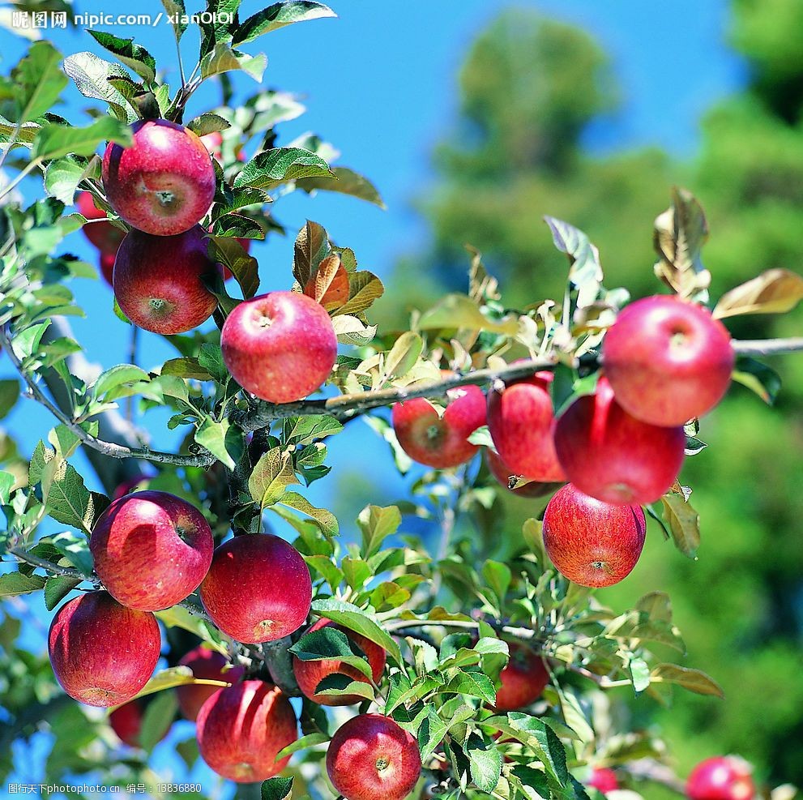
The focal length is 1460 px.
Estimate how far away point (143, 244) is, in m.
1.02
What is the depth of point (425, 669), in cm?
107.7
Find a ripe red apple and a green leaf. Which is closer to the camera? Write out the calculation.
Ripe red apple: pixel (667, 360), depth ≈ 79.8 cm
Green leaf: pixel (174, 681), depth ≈ 115.7 cm
Comparison: 79.8 < 115.7
Answer: ripe red apple
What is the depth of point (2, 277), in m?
0.90
